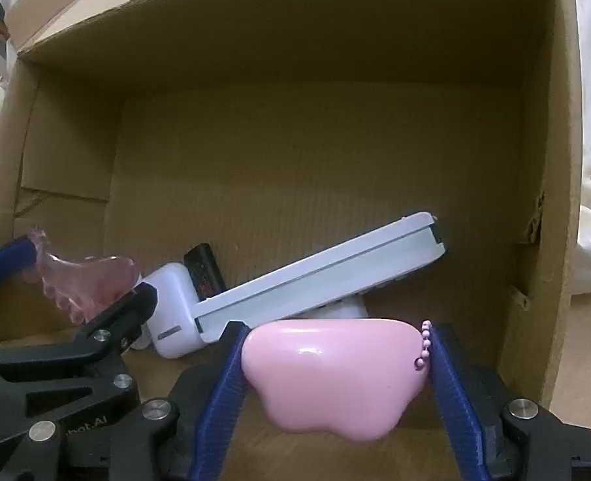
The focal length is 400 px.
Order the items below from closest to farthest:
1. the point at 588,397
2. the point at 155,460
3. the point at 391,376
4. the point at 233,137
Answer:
1. the point at 155,460
2. the point at 391,376
3. the point at 588,397
4. the point at 233,137

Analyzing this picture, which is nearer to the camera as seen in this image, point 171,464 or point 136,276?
point 171,464

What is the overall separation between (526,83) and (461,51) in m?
0.035

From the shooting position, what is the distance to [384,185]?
0.199 m

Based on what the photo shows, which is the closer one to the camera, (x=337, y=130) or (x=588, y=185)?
(x=588, y=185)

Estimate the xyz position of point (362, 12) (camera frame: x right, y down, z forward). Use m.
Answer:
(0.023, -0.085, 0.132)

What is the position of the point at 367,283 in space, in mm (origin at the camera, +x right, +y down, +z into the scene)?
(29, 18, 159)

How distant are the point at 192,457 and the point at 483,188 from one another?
0.169 metres

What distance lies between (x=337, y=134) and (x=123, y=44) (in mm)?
127

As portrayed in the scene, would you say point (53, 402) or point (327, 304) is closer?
point (53, 402)

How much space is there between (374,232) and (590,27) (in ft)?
0.608

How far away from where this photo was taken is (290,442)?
0.169m

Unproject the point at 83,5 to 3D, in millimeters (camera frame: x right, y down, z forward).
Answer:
(-128, -133, 180)

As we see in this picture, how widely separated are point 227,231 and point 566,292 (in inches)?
7.53

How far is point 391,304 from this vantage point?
19.4 cm

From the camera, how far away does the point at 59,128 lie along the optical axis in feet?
0.774

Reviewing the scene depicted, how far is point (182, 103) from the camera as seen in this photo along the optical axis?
258 millimetres

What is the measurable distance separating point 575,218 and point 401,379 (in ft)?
0.203

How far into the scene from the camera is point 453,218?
18.3 cm

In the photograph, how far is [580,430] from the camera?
0.064 metres

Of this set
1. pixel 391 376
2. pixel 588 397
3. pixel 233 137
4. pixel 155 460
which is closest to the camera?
pixel 155 460

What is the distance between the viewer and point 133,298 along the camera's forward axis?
17.6 centimetres

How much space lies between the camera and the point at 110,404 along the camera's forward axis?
11.5 centimetres
